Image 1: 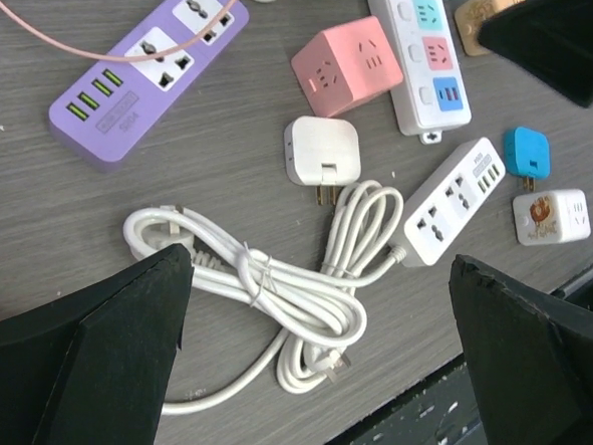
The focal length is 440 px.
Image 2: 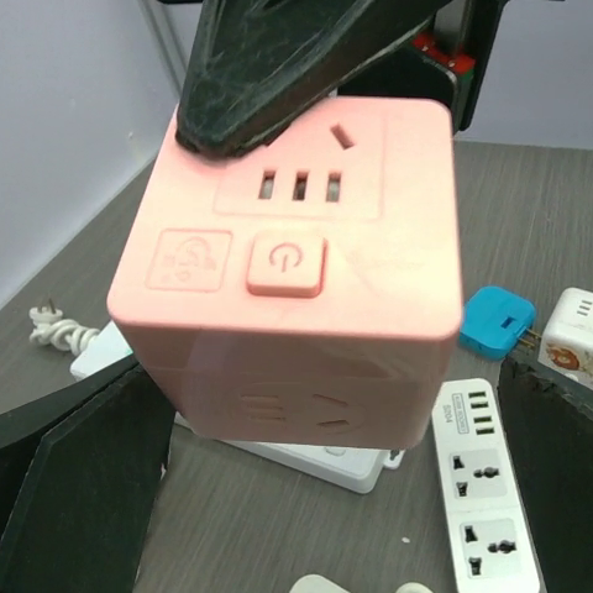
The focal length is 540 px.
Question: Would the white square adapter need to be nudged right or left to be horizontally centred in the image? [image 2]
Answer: Left.

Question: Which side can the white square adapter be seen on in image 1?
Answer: Right.

